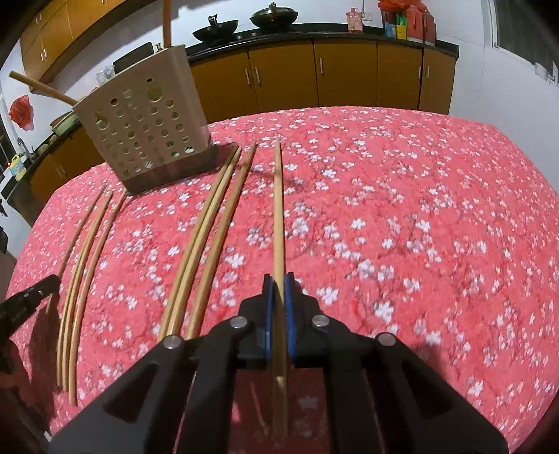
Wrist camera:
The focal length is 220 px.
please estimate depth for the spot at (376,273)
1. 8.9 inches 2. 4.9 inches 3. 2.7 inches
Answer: 2. 4.9 inches
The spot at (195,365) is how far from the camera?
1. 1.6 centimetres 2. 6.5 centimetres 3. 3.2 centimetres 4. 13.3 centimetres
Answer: 2. 6.5 centimetres
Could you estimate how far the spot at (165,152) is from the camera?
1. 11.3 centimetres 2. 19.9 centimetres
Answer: 2. 19.9 centimetres
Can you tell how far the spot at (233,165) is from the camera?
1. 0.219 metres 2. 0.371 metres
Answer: 1. 0.219 metres
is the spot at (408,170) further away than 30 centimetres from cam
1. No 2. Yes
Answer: 1. No
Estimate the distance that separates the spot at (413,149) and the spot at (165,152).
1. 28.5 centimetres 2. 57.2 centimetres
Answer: 1. 28.5 centimetres
